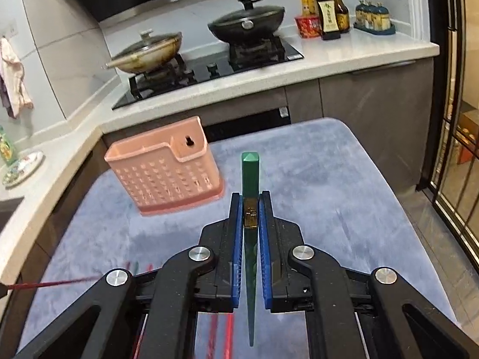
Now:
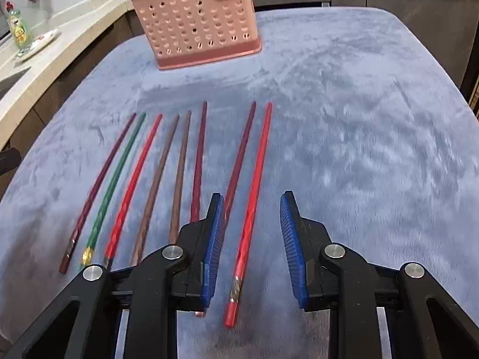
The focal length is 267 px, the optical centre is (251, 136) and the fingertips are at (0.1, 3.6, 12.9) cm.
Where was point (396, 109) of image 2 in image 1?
[336, 245]
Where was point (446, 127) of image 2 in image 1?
[380, 250]
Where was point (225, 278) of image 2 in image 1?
out of view
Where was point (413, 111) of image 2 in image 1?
[352, 242]
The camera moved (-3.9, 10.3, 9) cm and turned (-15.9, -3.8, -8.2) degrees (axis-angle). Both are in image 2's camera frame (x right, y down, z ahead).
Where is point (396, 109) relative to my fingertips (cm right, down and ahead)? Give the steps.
Same point in image 1: (336, 245)
Lens distortion: too large to triangulate
Estimated depth ≈ 27.3 cm
Right of the camera ≈ 16.6 cm
Down from the camera ≈ -3.0 cm
Offset = (right, down, depth) - fingertips = (16.6, -3.0, 27.3) - (0.1, 3.6, 12.9) = (16.5, -6.6, 14.4) cm
Is that point where the fingertips would close? no
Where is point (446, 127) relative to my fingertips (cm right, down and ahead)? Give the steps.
Same point in image 1: (380, 250)
Lens distortion: too large to triangulate
Estimated depth ≈ 24.2 cm
Right of the camera ≈ 21.9 cm
Down from the camera ≈ -1.0 cm
Offset = (right, down, depth) - fingertips = (21.9, -1.0, 24.2) - (0.1, 3.6, 12.9) = (21.8, -4.6, 11.3) cm
Is that point where the fingertips would close? no
